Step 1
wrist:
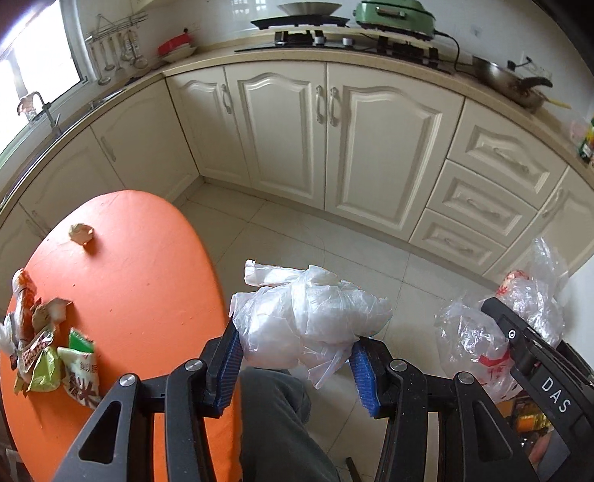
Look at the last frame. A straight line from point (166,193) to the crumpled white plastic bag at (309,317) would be 54 in long.
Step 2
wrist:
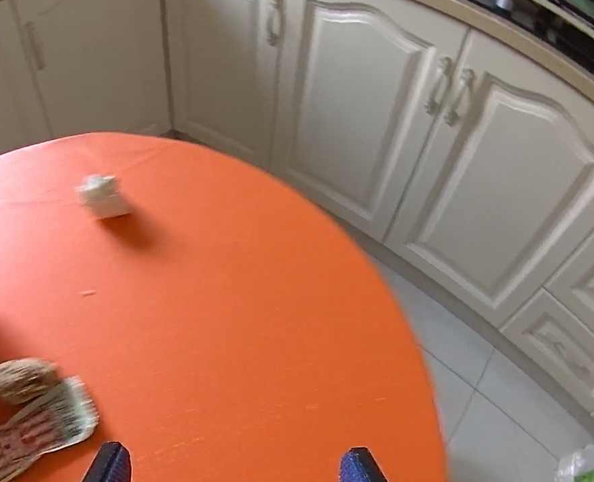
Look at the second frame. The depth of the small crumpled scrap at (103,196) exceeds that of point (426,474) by 3 in.
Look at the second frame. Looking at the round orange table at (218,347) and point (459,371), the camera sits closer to the round orange table at (218,347).
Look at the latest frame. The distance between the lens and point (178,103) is 53 in.
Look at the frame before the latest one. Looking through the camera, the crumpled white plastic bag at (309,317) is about 4 in away.
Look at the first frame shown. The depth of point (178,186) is 50 in.
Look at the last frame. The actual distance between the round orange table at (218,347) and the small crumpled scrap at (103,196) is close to 6 in.
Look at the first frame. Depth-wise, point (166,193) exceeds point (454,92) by 29 in.
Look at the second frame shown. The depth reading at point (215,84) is 47 in.
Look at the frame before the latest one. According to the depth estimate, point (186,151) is 48 in from the camera.
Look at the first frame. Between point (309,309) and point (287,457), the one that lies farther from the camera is point (287,457).
